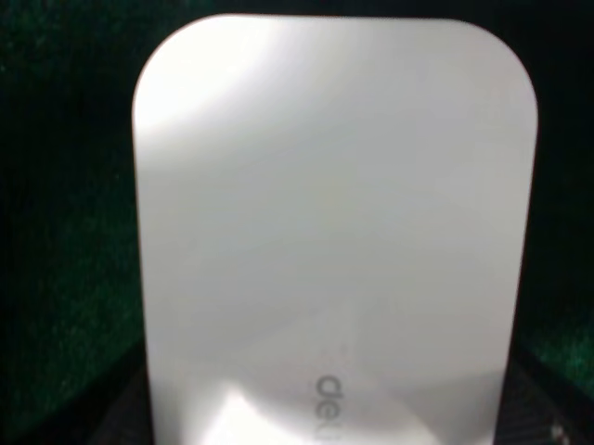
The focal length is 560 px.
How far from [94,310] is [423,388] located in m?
0.087

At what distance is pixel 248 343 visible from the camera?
83mm

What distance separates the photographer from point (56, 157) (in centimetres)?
12.6

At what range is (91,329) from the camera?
0.140 meters

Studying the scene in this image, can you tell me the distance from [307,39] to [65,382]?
0.378 feet

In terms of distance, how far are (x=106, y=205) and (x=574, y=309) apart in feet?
0.363

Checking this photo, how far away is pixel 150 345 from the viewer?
3.33 inches

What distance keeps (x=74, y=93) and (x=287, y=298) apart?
7.2 cm

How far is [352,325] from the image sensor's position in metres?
0.083

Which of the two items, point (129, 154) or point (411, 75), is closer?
point (411, 75)

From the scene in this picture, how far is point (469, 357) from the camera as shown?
0.085m

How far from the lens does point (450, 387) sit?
8.6 centimetres

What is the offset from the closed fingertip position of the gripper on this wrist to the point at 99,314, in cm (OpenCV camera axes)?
(-5.3, -0.8, 1.5)

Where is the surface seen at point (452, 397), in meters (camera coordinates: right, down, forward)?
(0.023, 0.026, 0.087)

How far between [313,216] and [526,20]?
0.067m

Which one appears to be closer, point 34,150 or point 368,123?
point 368,123

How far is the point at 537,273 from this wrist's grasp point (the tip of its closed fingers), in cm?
5.4

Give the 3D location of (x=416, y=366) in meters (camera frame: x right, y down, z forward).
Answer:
(0.017, 0.021, 0.085)

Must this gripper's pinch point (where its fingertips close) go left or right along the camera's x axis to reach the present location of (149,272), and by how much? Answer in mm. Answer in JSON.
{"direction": "left", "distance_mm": 25}

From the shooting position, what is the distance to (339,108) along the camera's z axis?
0.074 meters

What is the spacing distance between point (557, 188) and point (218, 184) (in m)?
0.081

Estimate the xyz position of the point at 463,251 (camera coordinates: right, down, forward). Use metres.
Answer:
(0.023, 0.004, 0.080)

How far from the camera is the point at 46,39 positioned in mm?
117

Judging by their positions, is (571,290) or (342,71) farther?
(571,290)
